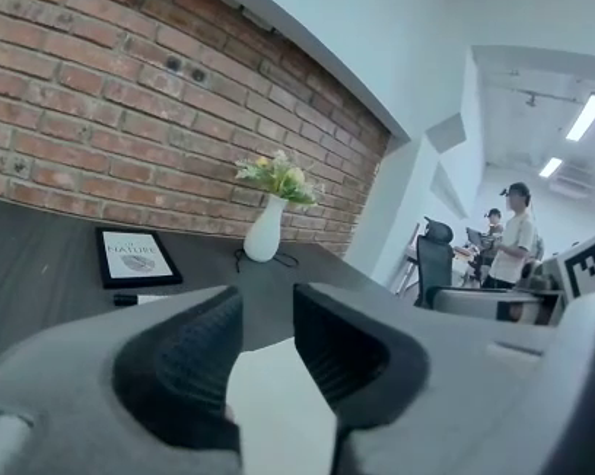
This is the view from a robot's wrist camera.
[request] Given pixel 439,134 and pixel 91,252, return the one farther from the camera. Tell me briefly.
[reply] Of pixel 439,134 and pixel 91,252, the one sitting further away is pixel 439,134.
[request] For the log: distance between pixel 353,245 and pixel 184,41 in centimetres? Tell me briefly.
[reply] The distance of pixel 353,245 from pixel 184,41 is about 121.9cm.
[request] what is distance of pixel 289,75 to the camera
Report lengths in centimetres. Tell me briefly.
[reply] From where the picture was taken, pixel 289,75 is about 58.4cm away.
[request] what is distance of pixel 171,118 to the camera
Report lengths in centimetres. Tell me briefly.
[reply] Measured from the camera, pixel 171,118 is 43.8cm away.
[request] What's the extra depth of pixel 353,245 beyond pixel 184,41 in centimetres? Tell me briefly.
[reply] Pixel 353,245 is more remote from the camera than pixel 184,41 by 93.2cm.
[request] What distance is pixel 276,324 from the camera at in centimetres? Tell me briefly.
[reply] The range from the camera to pixel 276,324 is 44.3cm.
